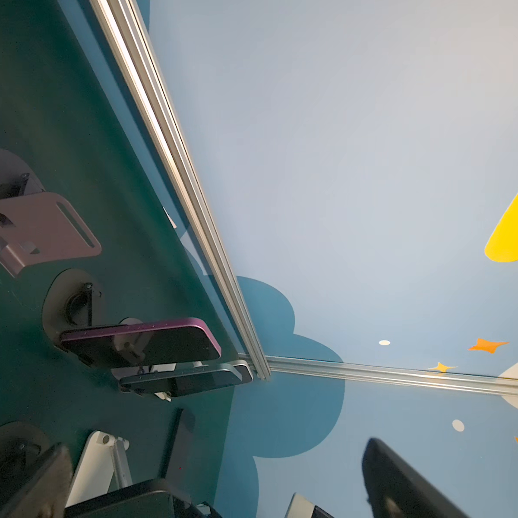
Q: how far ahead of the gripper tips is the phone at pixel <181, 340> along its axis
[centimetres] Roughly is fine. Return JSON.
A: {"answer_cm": 15}
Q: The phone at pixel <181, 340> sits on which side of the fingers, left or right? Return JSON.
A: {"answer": "left"}
